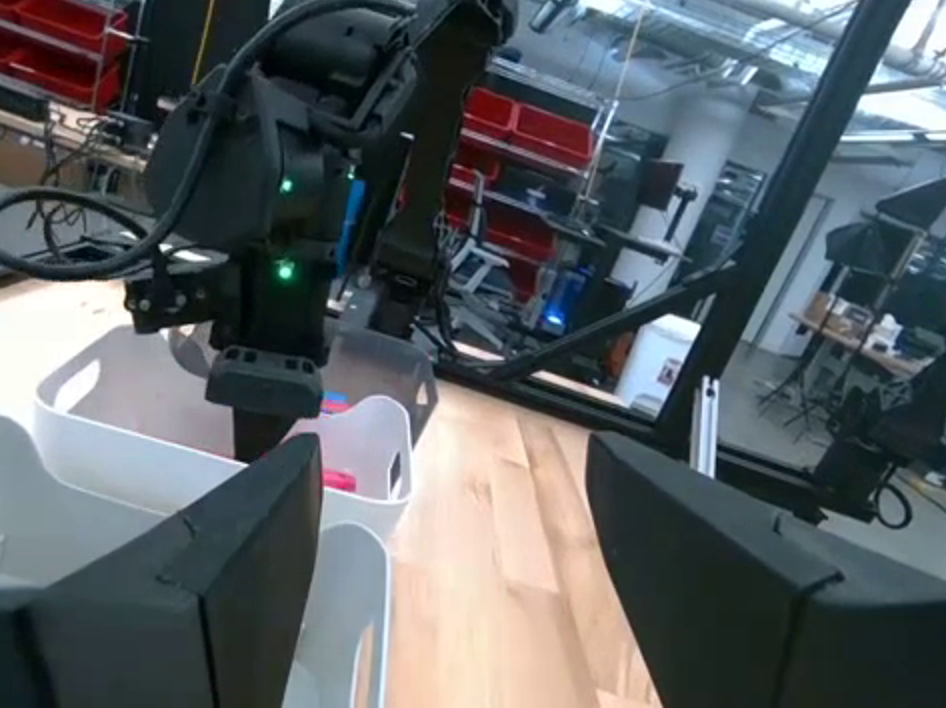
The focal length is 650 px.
To line up with the white bin @ (119, 405), the gripper must shift left.
